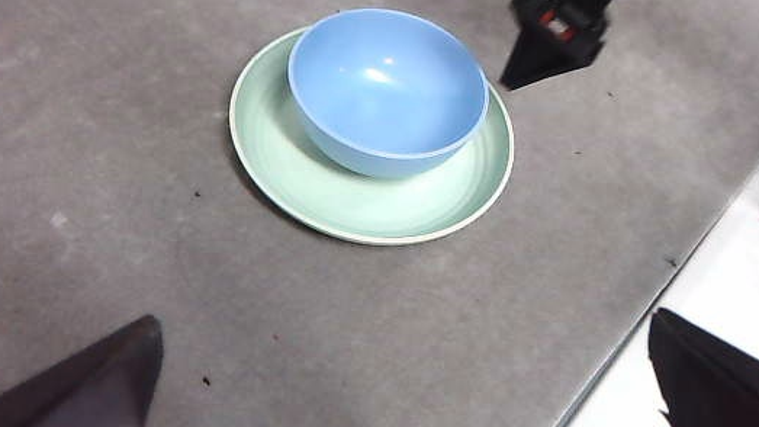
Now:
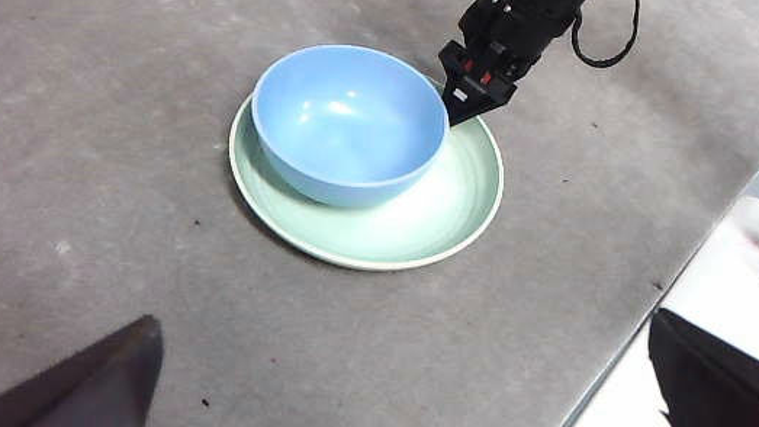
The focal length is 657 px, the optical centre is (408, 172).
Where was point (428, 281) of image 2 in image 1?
[436, 256]
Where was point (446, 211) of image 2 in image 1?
[454, 184]
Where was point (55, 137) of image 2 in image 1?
[50, 103]
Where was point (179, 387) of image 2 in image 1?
[179, 364]
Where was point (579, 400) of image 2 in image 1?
[589, 380]
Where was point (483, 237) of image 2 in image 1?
[493, 211]
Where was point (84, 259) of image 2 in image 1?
[81, 232]
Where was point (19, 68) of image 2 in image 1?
[11, 31]
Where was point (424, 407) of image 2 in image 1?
[430, 386]
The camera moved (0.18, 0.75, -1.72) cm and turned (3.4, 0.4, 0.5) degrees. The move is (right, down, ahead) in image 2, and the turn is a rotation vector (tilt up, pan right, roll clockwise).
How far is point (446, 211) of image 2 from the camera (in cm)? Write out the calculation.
In image 1: (454, 184)
Lens distortion: small
With the camera's turn undone = (454, 184) rotated by (-3.4, -0.4, -0.5) degrees = (450, 223)
Parallax in y = 223 - 211 = 12 px
Pixels from centre = 223 - 172 = 51 px
Depth = (focal length * move down - pixels from centre * move ahead) / parallax = (657 * 0.75 - 51 * (-1.72)) / 12 = (492.75 - (-87.72)) / 12 = 580.47 / 12 = 48.4 cm
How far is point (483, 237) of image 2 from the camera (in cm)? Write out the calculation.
In image 1: (493, 211)
Lens distortion: small
With the camera's turn undone = (493, 211) rotated by (-3.4, -0.4, -0.5) degrees = (489, 250)
Parallax in y = 250 - 237 = 13 px
Pixels from centre = 250 - 172 = 78 px
Depth = (focal length * move down - pixels from centre * move ahead) / parallax = (657 * 0.75 - 78 * (-1.72)) / 13 = (492.75 - (-134.16)) / 13 = 626.91 / 13 = 48.2 cm
